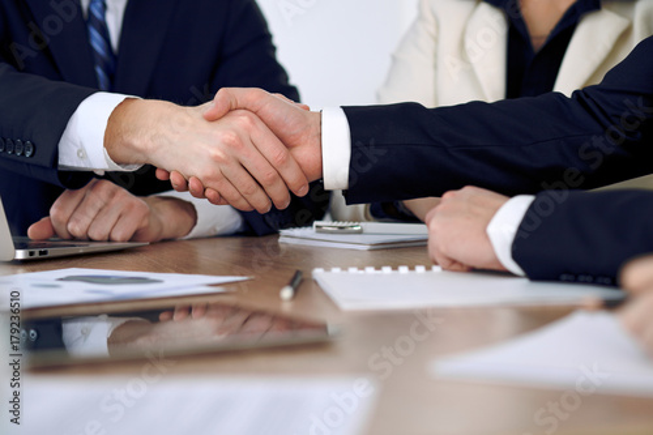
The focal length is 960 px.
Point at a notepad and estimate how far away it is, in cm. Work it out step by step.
Position in the image: (445, 290)
Edges: (315, 280), (621, 293)
Span in the image = √((621 − 315)² + (293 − 280)²) = 306 px
Physical span ≈ 28.2 cm
Distance from the camera = focal length × physical span ÷ span in the image = 960 × 28.2 ÷ 306 = 88.5 cm
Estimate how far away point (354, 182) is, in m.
1.211
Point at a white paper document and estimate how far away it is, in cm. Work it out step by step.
Position in the image: (195, 404)
Edges: (22, 404), (372, 404)
Span in the image = 372 − 22 = 350 px
Physical span ≈ 23.6 cm
Distance from the camera = focal length × physical span ÷ span in the image = 960 × 23.6 ÷ 350 = 64.7 cm
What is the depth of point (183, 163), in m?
1.304
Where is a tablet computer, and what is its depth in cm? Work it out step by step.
Position in the image: (162, 332)
Edges: (21, 340), (332, 327)
Span in the image = √((332 − 21)² + (340 − 327)²) = 311 px
Physical span ≈ 24.6 cm
Distance from the camera = focal length × physical span ÷ span in the image = 960 × 24.6 ÷ 311 = 75.9 cm
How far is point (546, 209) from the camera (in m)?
0.925
